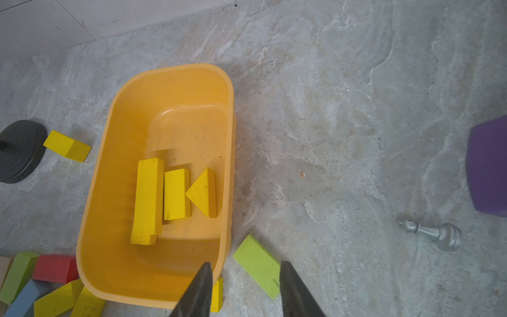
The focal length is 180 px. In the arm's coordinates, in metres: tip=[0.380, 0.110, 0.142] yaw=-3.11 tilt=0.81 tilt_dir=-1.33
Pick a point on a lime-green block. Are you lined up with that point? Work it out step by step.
Lime-green block: at (256, 260)
Spot straight below the gripper: (268, 249)
Offset right in the picture ≈ -0.014 m
Offset up in the picture ≈ -0.011 m
Picture right, in the arm's axes = (cos(yaw), sin(yaw)) = (cos(-3.11), sin(-3.11)) = (-1.000, -0.032)
Picture up, in the arm's axes = (-sin(yaw), cos(yaw)) = (0.032, -1.000)
Move = offset right × picture right + offset up × picture up = -0.014 × (-1.000, -0.032) + (-0.011) × (0.032, -1.000) = (0.014, 0.011) m
Target = tip + move = (0.380, 0.110) + (0.014, 0.011) = (0.394, 0.121) m
Distance to move = √(0.014² + 0.011²) = 0.018 m
Lined up (within 0.02 m)? 0.018 < 0.02, so yes
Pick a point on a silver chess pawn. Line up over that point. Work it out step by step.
Silver chess pawn: at (446, 233)
Spot straight below the gripper: (268, 249)
Offset right in the picture ≈ 0.167 m
Offset up in the picture ≈ 0.018 m
Picture right, in the arm's axes = (cos(yaw), sin(yaw)) = (cos(-3.11), sin(-3.11)) = (-1.000, -0.032)
Picture up, in the arm's axes = (-sin(yaw), cos(yaw)) = (0.032, -1.000)
Move = offset right × picture right + offset up × picture up = 0.167 × (-1.000, -0.032) + 0.018 × (0.032, -1.000) = (-0.166, -0.023) m
Target = tip + move = (0.380, 0.110) + (-0.166, -0.023) = (0.214, 0.087) m
Distance to move = √((-0.166)² + (-0.023)²) = 0.168 m
Lined up already (within 0.02 m)? 0.168 ≥ 0.02, so no
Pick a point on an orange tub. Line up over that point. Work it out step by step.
Orange tub: at (171, 119)
Spot straight below the gripper: (268, 249)
Offset right in the picture ≈ -0.148 m
Offset up in the picture ≈ 0.174 m
Picture right, in the arm's axes = (cos(yaw), sin(yaw)) = (cos(-3.11), sin(-3.11)) = (-1.000, -0.032)
Picture up, in the arm's axes = (-sin(yaw), cos(yaw)) = (0.032, -1.000)
Move = offset right × picture right + offset up × picture up = -0.148 × (-1.000, -0.032) + 0.174 × (0.032, -1.000) = (0.154, -0.169) m
Target = tip + move = (0.380, 0.110) + (0.154, -0.169) = (0.534, -0.059) m
Distance to move = √(0.154² + (-0.169)²) = 0.229 m
Lined up already (within 0.02 m)? 0.229 ≥ 0.02, so no
